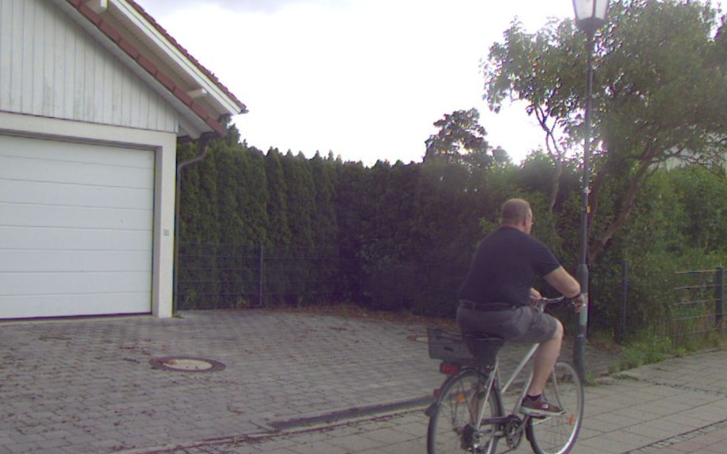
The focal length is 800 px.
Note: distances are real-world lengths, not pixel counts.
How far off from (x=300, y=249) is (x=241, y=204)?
1503 millimetres

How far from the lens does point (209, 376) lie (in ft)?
23.7

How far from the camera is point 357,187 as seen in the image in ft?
49.9

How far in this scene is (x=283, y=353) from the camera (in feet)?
29.0

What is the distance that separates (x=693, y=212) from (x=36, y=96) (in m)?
11.4

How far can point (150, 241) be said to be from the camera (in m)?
10.8

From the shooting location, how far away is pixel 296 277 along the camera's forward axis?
14322mm

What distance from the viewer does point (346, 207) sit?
15.3 metres

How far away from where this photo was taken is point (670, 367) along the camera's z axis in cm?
953

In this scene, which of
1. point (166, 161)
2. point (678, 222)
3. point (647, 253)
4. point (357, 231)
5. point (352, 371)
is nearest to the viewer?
point (352, 371)

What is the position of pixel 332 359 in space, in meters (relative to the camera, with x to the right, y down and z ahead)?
(-0.35, 1.39, 8.65)

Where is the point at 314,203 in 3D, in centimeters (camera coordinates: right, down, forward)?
(-94, -42, 1479)

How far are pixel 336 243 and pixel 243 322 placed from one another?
4723mm

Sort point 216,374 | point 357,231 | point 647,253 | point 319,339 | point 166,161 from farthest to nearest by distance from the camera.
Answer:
point 357,231, point 647,253, point 166,161, point 319,339, point 216,374

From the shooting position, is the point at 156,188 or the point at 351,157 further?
the point at 351,157

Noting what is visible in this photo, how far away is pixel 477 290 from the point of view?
484cm

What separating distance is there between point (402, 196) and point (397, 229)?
22.2 inches

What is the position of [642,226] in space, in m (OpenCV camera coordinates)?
(4.19, 0.00, 12.71)

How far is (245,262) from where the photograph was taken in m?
13.6

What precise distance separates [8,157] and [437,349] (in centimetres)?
690

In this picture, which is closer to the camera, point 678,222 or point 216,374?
point 216,374

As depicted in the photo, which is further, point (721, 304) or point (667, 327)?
point (721, 304)

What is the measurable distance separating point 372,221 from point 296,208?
4.85ft
